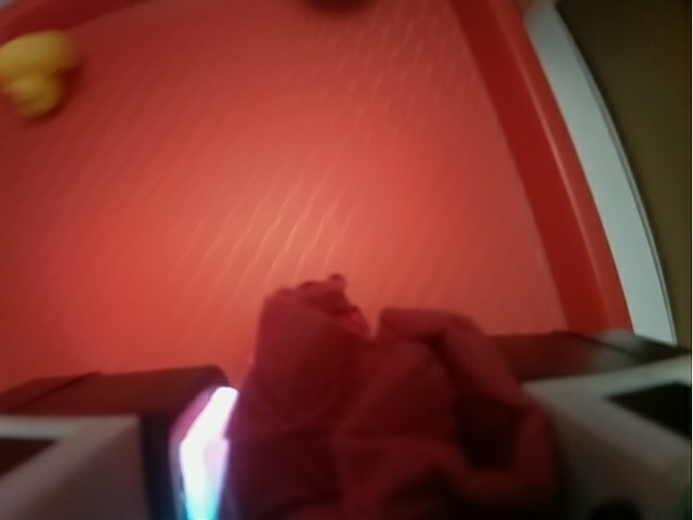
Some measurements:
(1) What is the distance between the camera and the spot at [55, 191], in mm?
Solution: Maybe 140 mm.
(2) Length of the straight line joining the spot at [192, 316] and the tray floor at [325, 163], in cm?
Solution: 8.0 cm
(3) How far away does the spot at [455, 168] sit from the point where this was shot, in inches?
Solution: The depth is 5.7 in.
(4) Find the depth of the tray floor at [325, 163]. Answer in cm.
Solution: Approximately 14.4 cm.
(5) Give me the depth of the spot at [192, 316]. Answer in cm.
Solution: Somewhere near 13.7 cm.
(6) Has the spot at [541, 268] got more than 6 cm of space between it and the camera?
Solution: yep
